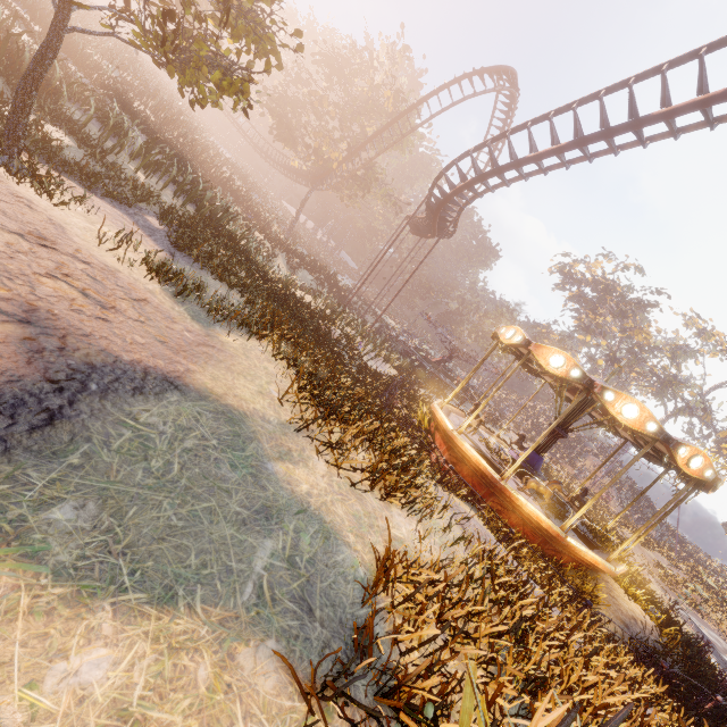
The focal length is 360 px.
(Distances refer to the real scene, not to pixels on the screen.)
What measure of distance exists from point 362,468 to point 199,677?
336cm

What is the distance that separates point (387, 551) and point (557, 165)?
17.7 m

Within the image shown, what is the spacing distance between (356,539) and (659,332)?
58445 millimetres

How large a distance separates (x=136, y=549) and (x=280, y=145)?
87.3 meters

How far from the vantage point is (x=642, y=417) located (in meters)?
8.92

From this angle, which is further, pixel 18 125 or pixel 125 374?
pixel 18 125

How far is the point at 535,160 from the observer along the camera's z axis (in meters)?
15.0

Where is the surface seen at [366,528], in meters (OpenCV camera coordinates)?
(0.03, 1.89, 4.16)

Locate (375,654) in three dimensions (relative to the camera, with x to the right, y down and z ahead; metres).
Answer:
(0.09, 2.27, 2.83)

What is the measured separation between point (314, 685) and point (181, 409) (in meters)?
2.69

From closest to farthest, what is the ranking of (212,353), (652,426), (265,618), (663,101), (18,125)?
1. (265,618)
2. (212,353)
3. (18,125)
4. (652,426)
5. (663,101)

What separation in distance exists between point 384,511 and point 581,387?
8.21 meters

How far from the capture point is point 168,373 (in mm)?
4180

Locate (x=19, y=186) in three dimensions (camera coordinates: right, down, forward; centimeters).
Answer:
(-543, -279, 574)

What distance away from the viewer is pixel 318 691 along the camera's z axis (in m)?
2.33

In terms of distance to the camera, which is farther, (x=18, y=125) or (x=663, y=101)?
(x=663, y=101)

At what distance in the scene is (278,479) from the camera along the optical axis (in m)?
3.86

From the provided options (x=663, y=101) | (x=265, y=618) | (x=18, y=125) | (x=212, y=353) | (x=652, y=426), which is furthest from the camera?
(x=663, y=101)

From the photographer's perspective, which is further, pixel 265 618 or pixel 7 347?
pixel 7 347

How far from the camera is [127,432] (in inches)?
121

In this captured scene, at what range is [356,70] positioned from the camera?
3203 centimetres

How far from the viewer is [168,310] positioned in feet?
18.2

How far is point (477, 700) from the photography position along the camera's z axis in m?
2.16
